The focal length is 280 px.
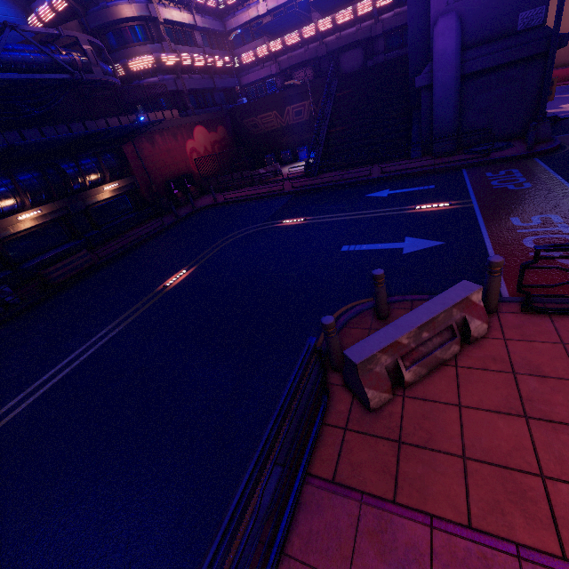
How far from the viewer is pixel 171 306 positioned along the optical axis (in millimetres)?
8859

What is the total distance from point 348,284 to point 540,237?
484 centimetres

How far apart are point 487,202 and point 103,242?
20.3m

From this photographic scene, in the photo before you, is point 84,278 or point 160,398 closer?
point 160,398

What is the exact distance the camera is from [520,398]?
373 centimetres

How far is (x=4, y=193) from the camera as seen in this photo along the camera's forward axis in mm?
14148

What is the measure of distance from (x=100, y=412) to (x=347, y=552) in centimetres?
519

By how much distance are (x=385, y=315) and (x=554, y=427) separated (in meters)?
2.76

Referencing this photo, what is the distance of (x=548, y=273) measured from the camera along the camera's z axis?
19.4 ft

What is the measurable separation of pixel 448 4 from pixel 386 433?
63.5 feet

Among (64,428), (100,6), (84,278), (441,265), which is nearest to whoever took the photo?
(64,428)

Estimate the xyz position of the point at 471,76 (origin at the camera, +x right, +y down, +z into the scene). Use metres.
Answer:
(9.43, -10.51, 14.34)

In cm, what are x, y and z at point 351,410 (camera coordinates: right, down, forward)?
(99, 185, 419)

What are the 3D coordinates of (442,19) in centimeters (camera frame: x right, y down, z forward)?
(770, -1296, 1389)

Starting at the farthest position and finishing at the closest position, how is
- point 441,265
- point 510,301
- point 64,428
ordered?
point 441,265
point 64,428
point 510,301

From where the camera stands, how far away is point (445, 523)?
289 cm

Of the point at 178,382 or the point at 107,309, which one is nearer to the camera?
the point at 178,382

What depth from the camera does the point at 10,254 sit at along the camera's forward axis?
14.8 m

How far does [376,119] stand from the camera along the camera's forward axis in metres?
19.9

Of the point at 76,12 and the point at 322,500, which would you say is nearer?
the point at 322,500

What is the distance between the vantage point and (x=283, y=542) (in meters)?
3.05

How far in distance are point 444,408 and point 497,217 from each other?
724cm

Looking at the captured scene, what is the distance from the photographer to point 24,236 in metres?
15.3
